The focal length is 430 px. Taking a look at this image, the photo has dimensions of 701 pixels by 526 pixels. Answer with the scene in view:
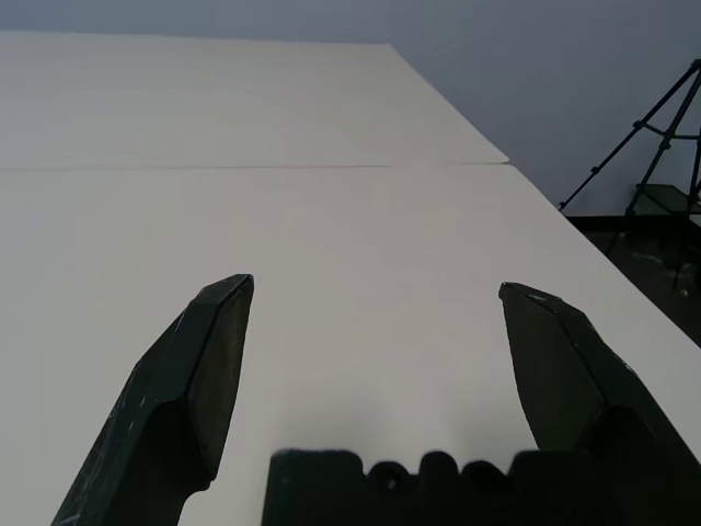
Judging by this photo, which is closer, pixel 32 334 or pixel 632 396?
pixel 632 396

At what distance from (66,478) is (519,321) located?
181 millimetres

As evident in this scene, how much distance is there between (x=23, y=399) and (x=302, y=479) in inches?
7.82

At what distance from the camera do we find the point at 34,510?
160mm

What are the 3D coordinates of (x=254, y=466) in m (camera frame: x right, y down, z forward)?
(-0.037, 0.085, 0.178)

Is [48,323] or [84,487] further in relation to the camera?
[48,323]

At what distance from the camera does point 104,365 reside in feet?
0.696

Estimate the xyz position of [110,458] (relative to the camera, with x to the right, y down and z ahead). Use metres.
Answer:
(-0.033, 0.028, 0.060)

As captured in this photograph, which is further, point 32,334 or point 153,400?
point 32,334

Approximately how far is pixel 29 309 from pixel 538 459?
0.271 metres

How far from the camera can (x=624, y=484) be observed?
7.3cm

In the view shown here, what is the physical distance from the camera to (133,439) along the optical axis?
2.44 inches

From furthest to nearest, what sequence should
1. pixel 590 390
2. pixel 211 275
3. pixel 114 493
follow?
pixel 211 275 > pixel 590 390 > pixel 114 493

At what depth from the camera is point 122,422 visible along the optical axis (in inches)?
2.56

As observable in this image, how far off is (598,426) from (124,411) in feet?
0.266

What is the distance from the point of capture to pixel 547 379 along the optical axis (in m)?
0.095

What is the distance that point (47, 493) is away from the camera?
0.540 feet

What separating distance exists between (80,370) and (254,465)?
0.101 meters

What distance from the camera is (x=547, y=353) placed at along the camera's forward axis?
9.6 centimetres

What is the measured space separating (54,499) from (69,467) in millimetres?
12

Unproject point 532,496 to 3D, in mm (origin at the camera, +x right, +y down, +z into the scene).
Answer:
(27, 33, 60)

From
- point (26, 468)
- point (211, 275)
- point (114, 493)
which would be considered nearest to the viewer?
point (114, 493)

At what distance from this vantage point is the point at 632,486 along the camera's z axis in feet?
0.235
